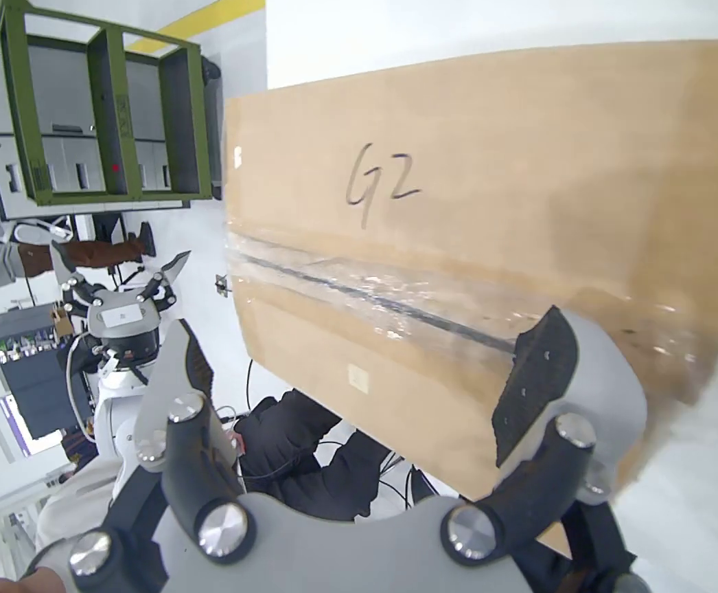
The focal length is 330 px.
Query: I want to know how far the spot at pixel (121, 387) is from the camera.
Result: Somewhere near 36.8 centimetres.
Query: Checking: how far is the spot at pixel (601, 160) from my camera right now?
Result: I'd estimate 11.7 centimetres.
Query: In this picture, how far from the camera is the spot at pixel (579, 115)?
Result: It's roughly 11.7 centimetres from the lens.
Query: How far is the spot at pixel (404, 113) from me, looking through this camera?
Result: The depth is 16.4 centimetres.
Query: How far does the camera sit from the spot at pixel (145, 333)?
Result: Depth: 38.8 centimetres.
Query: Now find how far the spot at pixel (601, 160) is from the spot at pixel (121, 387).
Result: My estimate is 47.0 centimetres.
